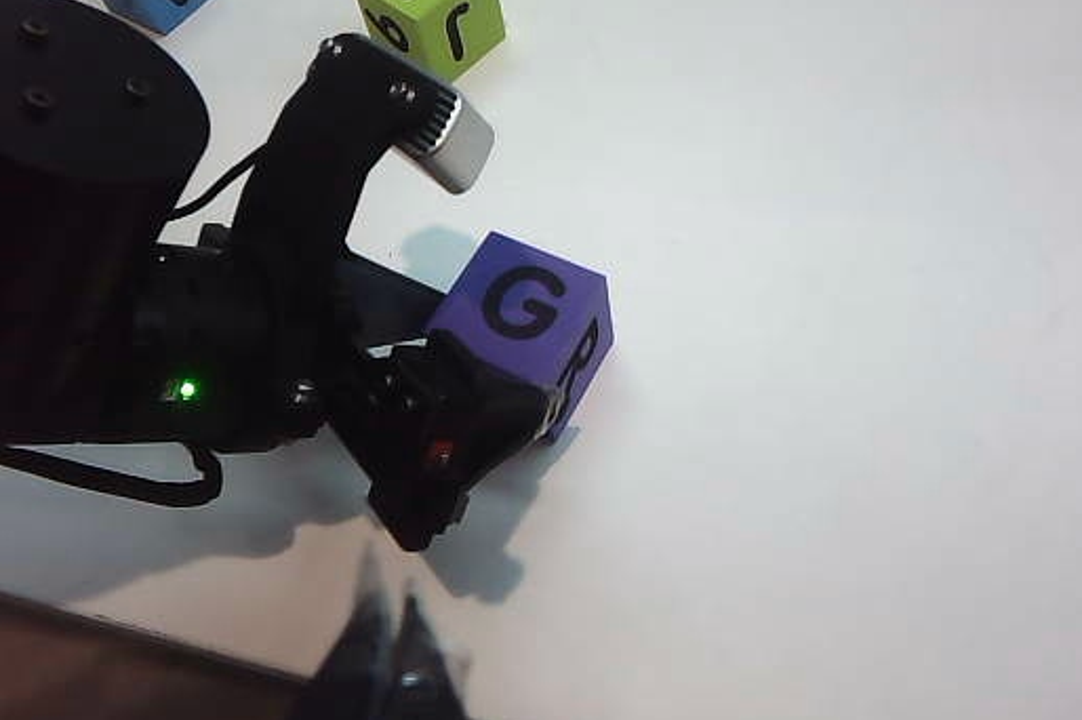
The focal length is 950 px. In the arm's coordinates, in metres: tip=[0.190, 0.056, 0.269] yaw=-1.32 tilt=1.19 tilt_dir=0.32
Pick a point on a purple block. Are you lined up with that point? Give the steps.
Purple block: at (527, 308)
Going straight down, the gripper lands: below the picture
Error right in the picture ≈ -0.012 m
Error up in the picture ≈ 0.162 m
Picture right, in the arm's axes = (cos(yaw), sin(yaw)) = (cos(-1.32), sin(-1.32)) = (0.248, -0.969)
Picture up, in the arm's axes = (-sin(yaw), cos(yaw)) = (0.969, 0.248)
Move = error right × picture right + error up × picture up = -0.012 × (0.248, -0.969) + 0.162 × (0.969, 0.248) = (0.154, 0.052) m
Goal = tip + move = (0.190, 0.056) + (0.154, 0.052) = (0.344, 0.108) m
Length of the move = √(0.154² + 0.052²) = 0.163 m
Lined up (within 0.02 m)? 0.163 ≥ 0.02, so no
